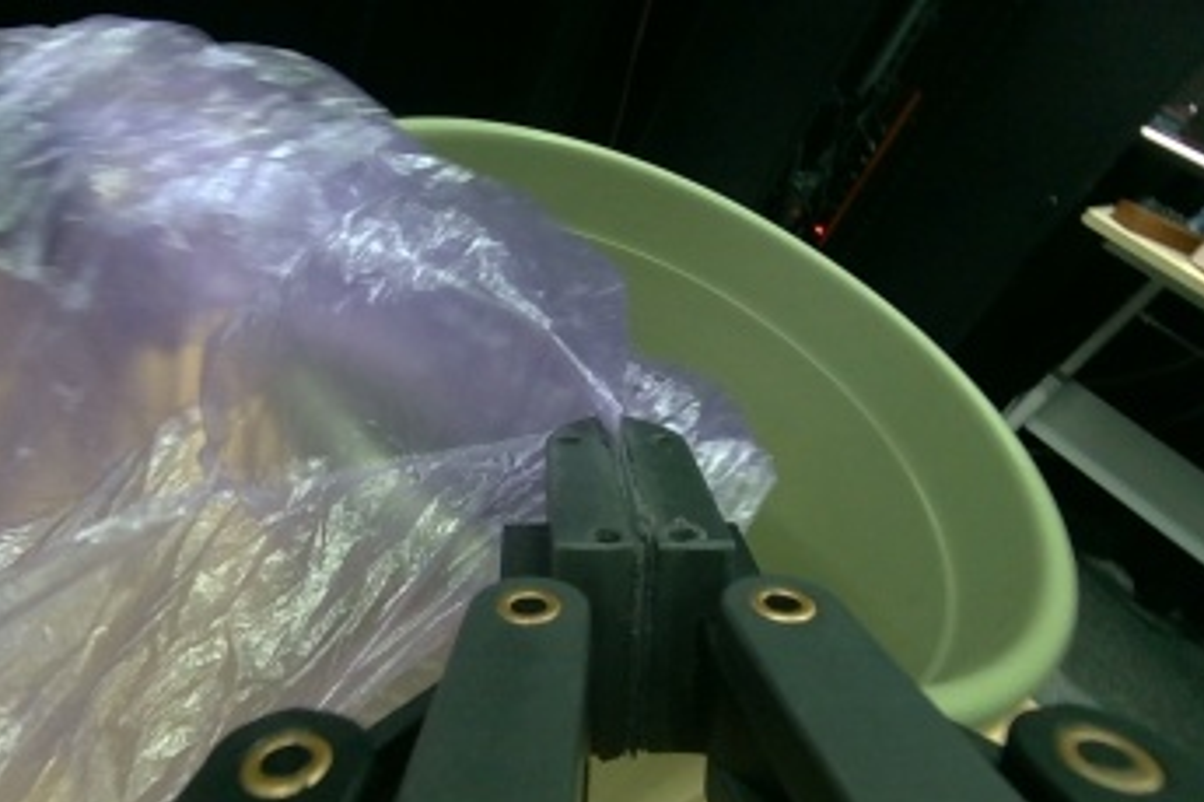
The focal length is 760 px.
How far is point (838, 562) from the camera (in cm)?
25.4
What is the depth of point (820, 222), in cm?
198.7
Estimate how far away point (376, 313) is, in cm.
16.1
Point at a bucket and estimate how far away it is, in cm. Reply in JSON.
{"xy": [908, 516], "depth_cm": 23.5}
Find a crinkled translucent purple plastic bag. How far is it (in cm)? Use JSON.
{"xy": [208, 348], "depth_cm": 15.3}
